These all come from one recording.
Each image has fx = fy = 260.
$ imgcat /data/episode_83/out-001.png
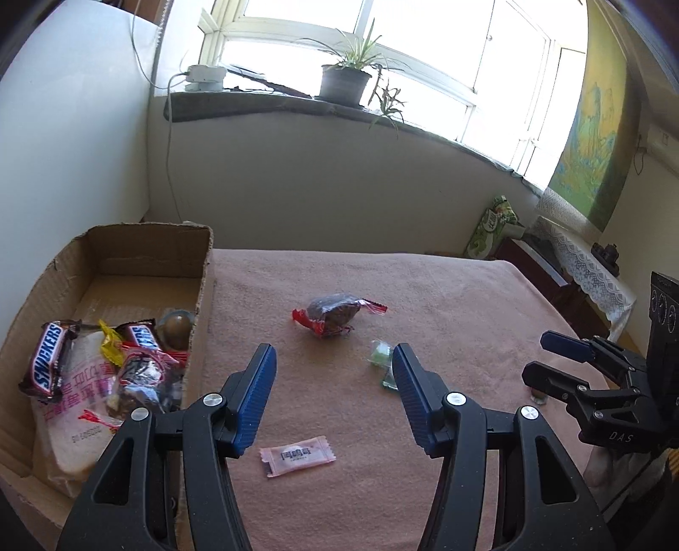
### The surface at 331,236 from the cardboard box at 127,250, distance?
Roughly 64.4 centimetres

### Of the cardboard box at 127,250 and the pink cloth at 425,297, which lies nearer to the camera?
The cardboard box

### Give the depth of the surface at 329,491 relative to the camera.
Roughly 12.9 centimetres

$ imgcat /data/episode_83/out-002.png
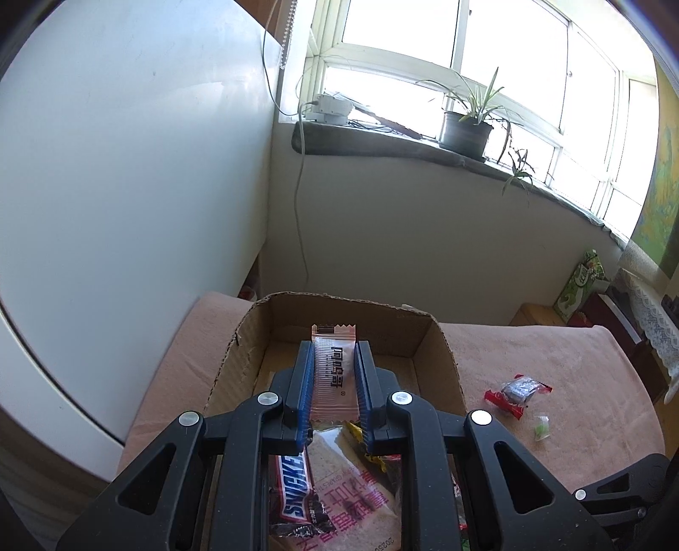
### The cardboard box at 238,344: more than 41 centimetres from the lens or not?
No

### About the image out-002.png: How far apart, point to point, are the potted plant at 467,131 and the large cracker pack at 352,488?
Roughly 75.4 centimetres

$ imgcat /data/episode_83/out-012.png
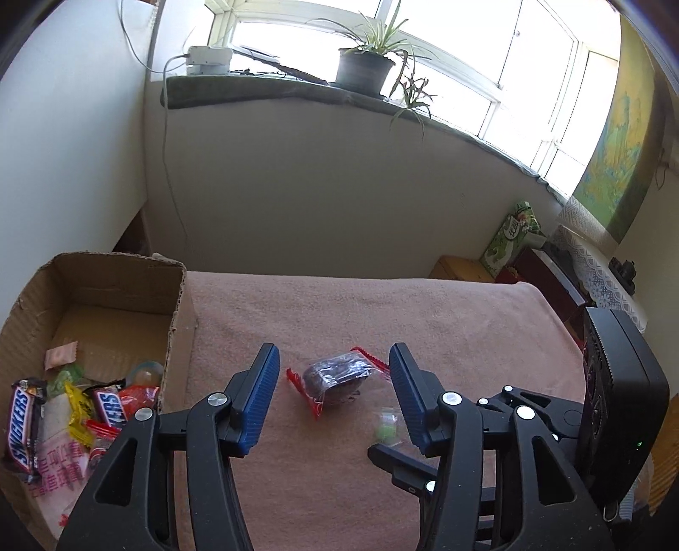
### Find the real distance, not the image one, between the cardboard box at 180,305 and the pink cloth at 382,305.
Roughly 20.2 centimetres

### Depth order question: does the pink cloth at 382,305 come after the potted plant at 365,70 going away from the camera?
No

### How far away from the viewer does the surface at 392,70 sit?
Roughly 48.0 centimetres

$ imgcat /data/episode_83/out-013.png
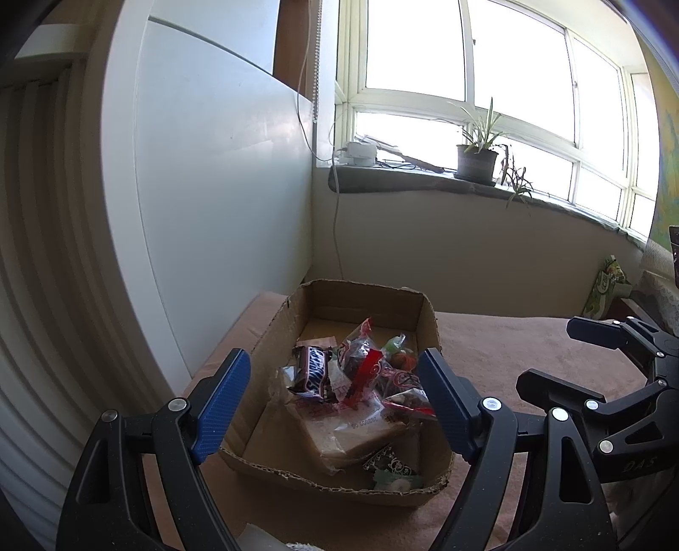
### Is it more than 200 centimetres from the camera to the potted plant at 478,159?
No

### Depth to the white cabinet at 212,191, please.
Roughly 27.8 centimetres

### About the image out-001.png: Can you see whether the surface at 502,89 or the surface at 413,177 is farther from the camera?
The surface at 502,89

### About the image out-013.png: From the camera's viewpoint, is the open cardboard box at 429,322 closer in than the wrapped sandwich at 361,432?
No

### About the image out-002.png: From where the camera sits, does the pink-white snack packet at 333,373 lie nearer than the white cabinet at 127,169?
Yes

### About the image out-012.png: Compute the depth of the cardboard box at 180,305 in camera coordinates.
Roughly 14.7 centimetres

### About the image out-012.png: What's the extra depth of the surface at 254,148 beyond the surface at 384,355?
Roughly 28.9 centimetres

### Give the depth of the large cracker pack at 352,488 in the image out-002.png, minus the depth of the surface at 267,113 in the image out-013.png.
-25.3 centimetres

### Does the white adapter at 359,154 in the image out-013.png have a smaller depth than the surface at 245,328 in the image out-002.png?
No

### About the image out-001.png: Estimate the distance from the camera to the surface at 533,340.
Roughly 29.3 centimetres

